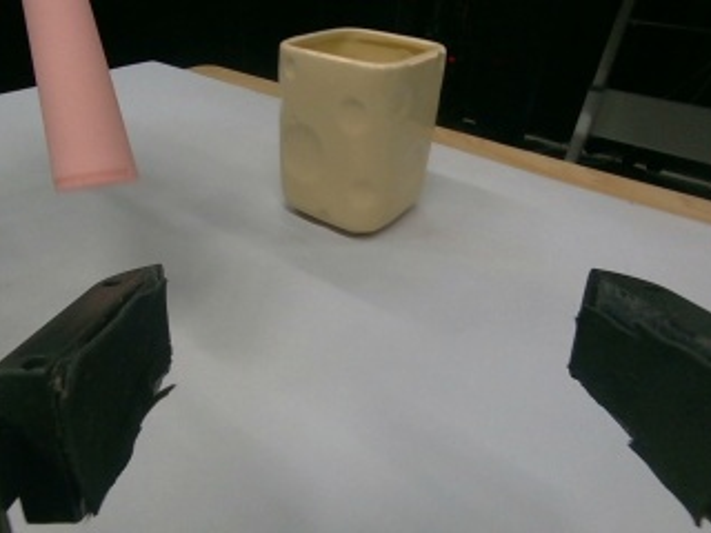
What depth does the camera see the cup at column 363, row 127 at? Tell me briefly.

Estimated at 27.2 centimeters.

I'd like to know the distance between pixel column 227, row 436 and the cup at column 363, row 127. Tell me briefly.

About 17.6 centimeters.

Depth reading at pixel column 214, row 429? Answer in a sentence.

I'd say 19.6 centimeters.

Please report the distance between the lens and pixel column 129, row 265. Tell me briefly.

About 27.9 centimeters from the camera.

